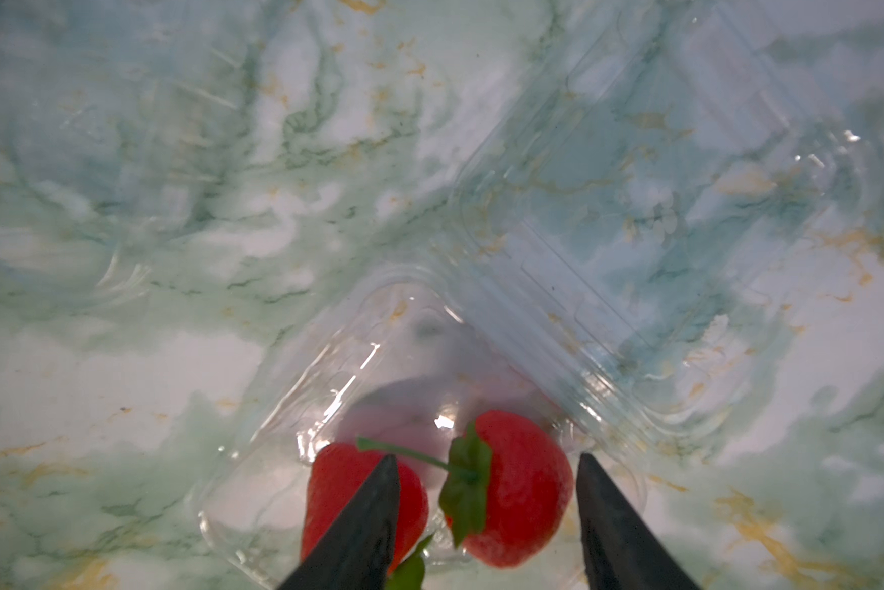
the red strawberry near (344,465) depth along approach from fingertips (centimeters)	1.1
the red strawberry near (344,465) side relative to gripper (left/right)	left
